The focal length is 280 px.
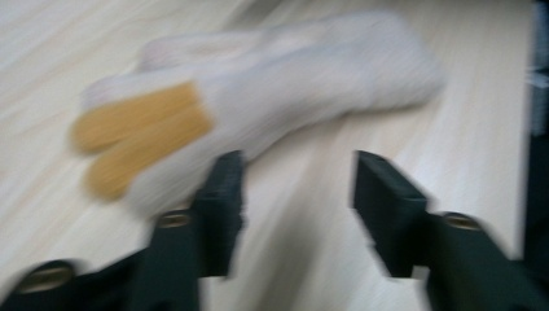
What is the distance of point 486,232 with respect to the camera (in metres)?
0.06

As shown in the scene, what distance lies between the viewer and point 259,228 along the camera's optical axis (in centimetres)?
13.2

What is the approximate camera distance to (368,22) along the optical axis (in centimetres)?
18.1

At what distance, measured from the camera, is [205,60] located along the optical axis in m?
0.18

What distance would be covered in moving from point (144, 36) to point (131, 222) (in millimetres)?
124

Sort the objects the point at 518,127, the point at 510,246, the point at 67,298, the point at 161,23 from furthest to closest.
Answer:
the point at 161,23 → the point at 518,127 → the point at 510,246 → the point at 67,298

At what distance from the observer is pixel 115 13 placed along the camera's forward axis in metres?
0.19

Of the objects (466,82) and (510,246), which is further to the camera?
(466,82)

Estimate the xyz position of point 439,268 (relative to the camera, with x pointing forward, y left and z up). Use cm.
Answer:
(6.2, -3.7, -2.5)

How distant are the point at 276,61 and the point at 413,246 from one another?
103 millimetres

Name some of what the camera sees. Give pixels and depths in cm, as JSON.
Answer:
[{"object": "cream glove", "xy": [259, 110], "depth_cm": 13.1}]

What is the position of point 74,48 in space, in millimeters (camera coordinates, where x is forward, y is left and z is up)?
(177, 127, 68)

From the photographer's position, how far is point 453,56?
7.51 inches

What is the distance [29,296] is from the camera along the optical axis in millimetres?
50

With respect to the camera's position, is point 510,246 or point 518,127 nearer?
point 510,246

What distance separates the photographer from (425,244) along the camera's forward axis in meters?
0.07

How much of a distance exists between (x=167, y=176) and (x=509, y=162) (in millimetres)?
181

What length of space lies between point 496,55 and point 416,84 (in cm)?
8.5
